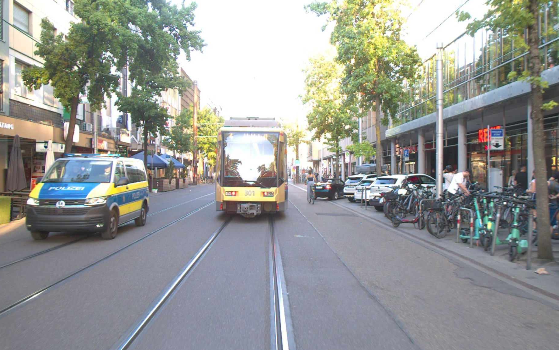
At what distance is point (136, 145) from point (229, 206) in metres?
30.8

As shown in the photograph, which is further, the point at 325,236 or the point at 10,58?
the point at 10,58

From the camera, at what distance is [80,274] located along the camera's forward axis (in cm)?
756

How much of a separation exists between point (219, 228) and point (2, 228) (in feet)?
21.5

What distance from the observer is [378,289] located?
6863mm

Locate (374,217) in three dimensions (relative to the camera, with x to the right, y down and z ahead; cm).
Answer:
(373, 159, 1927)

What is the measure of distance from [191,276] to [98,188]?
525 centimetres

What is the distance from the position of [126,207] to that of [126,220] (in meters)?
0.44

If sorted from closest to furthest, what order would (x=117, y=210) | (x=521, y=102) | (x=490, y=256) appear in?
(x=490, y=256), (x=117, y=210), (x=521, y=102)

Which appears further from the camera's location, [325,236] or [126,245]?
[325,236]

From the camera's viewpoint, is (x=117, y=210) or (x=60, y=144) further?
(x=60, y=144)

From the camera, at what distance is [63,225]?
1113cm

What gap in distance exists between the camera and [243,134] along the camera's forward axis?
16.0 meters

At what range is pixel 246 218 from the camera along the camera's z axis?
17.0m

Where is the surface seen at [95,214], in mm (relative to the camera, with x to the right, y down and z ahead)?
(-4219, 870, 11283)

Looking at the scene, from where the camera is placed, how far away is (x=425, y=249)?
10792 mm

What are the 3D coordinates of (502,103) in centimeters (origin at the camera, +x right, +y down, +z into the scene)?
(863, -263, 1888)

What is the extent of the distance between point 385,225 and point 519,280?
8241 mm

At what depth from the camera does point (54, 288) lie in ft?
22.4

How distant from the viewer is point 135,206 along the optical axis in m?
13.5

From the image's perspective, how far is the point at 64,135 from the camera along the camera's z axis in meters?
27.5

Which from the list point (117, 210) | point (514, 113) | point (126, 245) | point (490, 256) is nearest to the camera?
point (490, 256)

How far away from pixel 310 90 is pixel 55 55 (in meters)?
21.6
